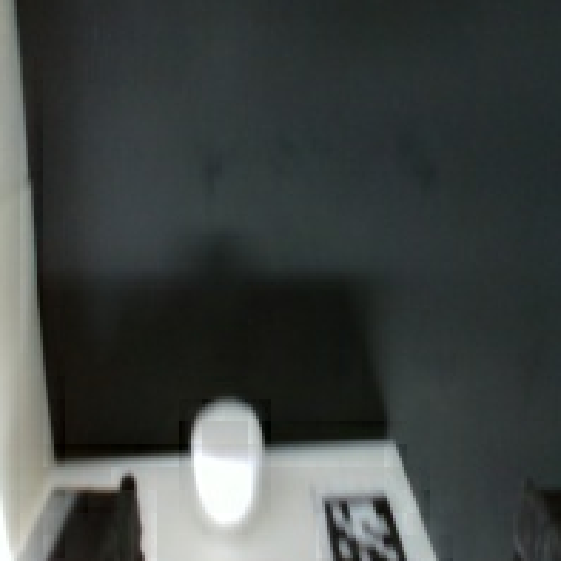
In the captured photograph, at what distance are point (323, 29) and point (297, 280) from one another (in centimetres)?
4.4

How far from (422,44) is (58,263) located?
0.12 metres

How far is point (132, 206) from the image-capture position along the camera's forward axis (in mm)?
136

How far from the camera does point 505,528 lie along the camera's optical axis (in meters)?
0.17

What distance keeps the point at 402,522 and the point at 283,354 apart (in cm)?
4.7

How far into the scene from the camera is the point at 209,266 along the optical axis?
0.463 ft

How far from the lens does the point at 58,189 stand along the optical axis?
134 millimetres

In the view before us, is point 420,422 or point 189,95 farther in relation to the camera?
point 420,422

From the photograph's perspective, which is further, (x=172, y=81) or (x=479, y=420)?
(x=479, y=420)

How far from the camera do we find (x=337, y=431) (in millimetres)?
154

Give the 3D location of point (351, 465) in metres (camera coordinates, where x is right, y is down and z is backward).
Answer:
(0.023, 0.034, -0.147)

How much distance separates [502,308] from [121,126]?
12.7cm

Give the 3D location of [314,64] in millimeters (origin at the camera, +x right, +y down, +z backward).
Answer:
(10, -36, -133)

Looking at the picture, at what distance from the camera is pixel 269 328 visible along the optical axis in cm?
14.6

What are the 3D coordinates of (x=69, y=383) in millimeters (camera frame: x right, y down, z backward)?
(-66, 18, -145)

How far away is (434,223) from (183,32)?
84mm

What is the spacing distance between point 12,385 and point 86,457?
3.1 centimetres

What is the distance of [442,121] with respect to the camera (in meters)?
0.14

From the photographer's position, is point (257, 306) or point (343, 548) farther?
point (257, 306)

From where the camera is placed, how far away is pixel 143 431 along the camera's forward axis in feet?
0.49

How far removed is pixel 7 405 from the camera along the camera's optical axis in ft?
0.40
